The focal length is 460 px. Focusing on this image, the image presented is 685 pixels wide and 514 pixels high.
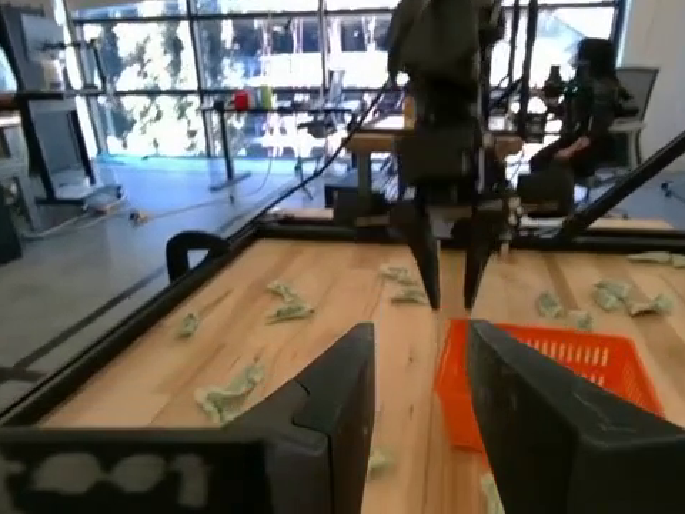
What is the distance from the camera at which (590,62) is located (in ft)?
6.647

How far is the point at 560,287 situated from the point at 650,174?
0.807ft

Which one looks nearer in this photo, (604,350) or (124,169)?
(604,350)

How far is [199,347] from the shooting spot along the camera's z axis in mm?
497

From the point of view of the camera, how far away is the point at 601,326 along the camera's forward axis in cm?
49.0

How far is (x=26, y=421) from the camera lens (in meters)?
0.396

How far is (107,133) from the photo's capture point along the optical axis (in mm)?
4913

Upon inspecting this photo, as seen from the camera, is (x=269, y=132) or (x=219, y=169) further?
(x=219, y=169)

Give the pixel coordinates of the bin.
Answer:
(565,359)

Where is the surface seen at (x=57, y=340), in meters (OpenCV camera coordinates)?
(-1.336, 0.395, 2.284)

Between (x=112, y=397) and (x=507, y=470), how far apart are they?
0.427 meters

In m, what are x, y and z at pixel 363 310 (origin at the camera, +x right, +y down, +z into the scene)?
(0.026, 0.064, 0.553)

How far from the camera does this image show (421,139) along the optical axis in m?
0.308

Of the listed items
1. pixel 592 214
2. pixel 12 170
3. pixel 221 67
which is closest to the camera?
pixel 592 214

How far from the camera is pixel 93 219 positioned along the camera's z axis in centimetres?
405.9

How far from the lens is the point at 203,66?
4488mm

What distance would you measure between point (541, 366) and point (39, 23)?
16.096 ft

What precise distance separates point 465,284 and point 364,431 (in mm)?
286
